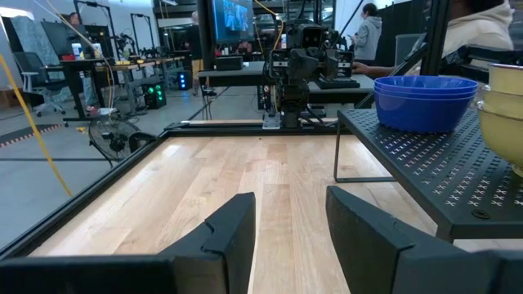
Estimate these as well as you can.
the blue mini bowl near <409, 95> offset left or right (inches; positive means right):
7
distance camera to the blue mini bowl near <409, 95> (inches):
13
